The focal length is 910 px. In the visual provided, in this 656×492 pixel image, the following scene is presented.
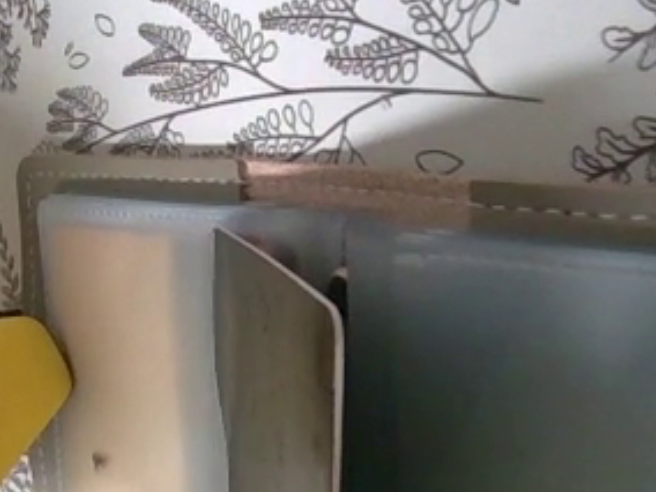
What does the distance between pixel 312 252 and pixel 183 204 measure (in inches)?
1.06

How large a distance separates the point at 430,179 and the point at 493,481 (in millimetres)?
36

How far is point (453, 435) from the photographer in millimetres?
100

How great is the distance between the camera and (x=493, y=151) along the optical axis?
102mm

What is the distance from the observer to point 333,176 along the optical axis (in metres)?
0.119

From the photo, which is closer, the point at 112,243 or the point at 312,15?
the point at 312,15

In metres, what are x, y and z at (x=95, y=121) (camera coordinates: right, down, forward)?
(-0.040, -0.021, 0.157)

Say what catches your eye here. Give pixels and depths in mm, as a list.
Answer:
- thin pale rectangular credit card [273, 444]: 111 mm

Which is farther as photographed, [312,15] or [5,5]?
[5,5]

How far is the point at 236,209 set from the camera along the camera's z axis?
4.92 inches

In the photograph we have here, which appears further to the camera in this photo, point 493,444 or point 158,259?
point 158,259

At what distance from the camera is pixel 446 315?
100 mm

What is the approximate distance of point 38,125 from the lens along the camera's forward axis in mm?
171

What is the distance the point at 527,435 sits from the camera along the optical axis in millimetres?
94

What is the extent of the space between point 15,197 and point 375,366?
0.104m

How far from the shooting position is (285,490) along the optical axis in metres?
0.108

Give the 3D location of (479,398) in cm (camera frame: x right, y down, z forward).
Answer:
(1.6, 1.7, 9.8)
